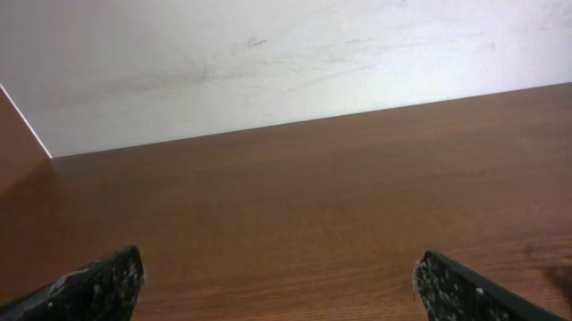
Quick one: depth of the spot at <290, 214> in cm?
Roughly 37.0 centimeters
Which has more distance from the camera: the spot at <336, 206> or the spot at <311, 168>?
The spot at <311, 168>
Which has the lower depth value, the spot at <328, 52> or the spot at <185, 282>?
The spot at <185, 282>
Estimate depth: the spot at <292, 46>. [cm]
Roughly 55.2 centimeters
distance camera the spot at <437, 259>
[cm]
Roughly 8.8 centimeters
